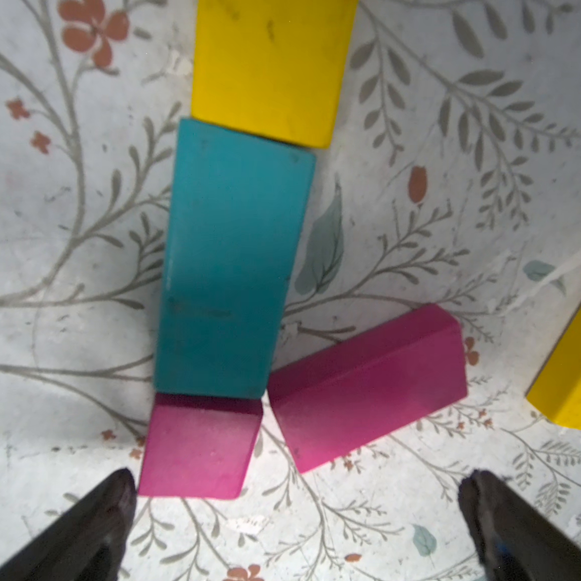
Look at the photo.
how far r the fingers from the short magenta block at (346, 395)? 2.6 cm
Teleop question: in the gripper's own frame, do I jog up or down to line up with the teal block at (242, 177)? up
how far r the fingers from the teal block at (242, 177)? 7.9 cm
